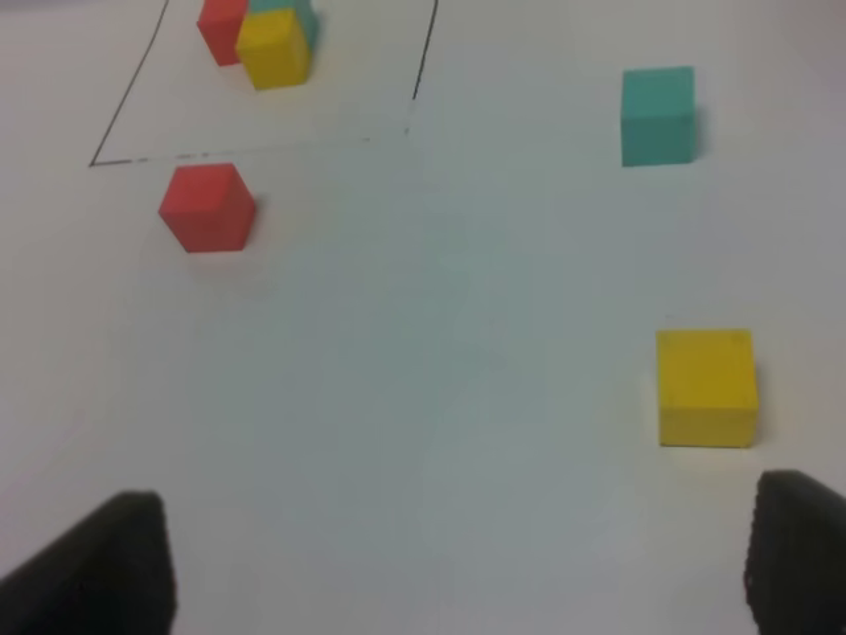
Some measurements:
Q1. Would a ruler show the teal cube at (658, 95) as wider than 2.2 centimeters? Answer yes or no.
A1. Yes

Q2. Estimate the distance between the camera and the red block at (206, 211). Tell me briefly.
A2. Approximately 45.1 centimeters.

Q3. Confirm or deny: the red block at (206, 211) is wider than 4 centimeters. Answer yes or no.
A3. Yes

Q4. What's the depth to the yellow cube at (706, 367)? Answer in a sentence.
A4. It's roughly 34.1 centimeters from the lens.

